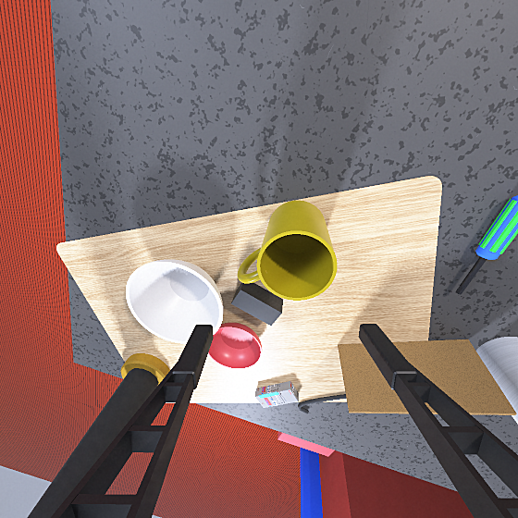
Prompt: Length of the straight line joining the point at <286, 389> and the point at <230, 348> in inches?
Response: 5 inches

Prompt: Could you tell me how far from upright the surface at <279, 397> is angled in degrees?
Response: 90 degrees

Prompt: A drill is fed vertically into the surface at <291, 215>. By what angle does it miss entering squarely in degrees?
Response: 90 degrees

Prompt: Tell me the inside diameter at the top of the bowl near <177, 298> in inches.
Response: 5 inches

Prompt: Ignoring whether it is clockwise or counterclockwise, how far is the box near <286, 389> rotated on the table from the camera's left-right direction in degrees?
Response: 27 degrees

